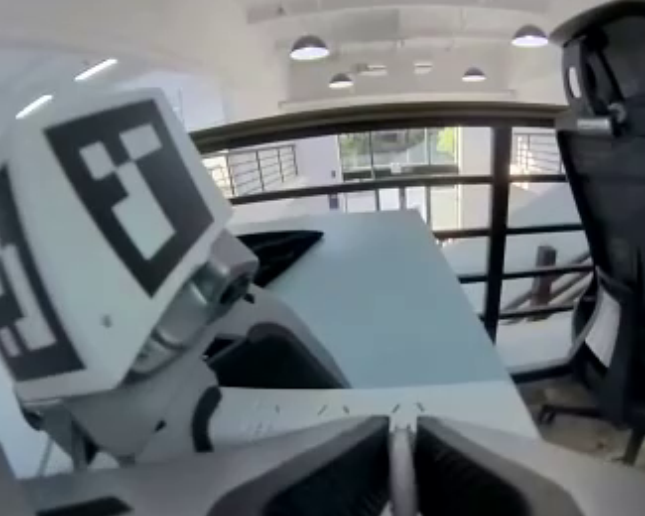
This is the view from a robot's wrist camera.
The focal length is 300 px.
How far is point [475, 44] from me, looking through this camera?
Estimated at 454.6 cm.
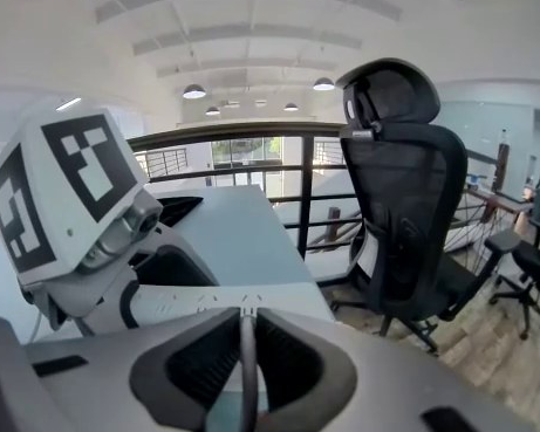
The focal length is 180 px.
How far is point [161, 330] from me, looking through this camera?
Estimated at 6.2 cm.
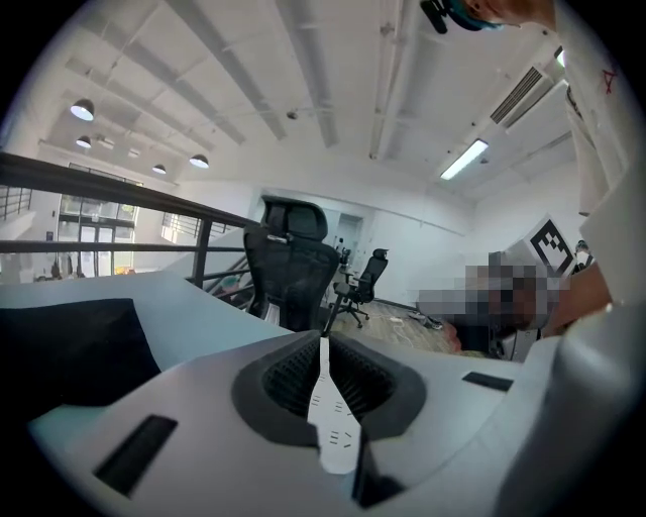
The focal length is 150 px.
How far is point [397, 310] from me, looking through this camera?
Estimated at 305.3 cm.
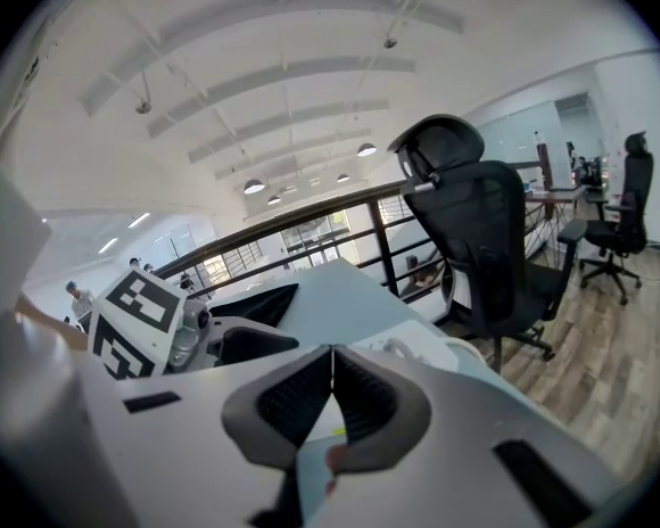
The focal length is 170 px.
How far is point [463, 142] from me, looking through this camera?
Estimated at 30.8 cm.
